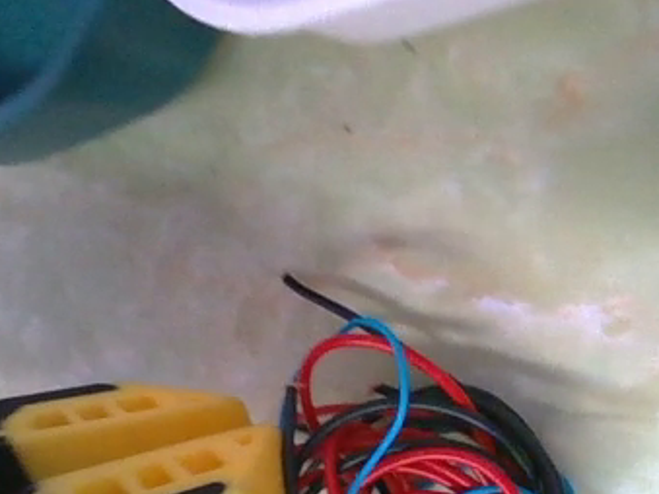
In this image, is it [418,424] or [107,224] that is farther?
[107,224]

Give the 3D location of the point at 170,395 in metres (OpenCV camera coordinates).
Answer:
(-0.043, 0.040, 0.201)

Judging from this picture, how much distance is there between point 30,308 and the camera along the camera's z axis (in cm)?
30.6

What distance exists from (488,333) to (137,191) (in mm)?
140

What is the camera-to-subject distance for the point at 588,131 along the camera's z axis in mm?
200

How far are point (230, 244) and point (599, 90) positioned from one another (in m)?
0.125

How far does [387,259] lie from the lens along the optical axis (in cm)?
22.8

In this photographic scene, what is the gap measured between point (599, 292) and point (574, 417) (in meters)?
0.034

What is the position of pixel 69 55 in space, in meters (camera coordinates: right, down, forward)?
(-0.068, -0.050, 0.197)

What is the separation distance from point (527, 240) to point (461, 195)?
23 millimetres

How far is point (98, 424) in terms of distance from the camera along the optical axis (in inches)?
7.09

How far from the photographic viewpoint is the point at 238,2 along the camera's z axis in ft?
0.588

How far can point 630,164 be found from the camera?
0.195 meters

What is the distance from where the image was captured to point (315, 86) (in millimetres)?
241

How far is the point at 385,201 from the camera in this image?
0.228 meters

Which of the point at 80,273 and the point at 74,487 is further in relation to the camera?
the point at 80,273
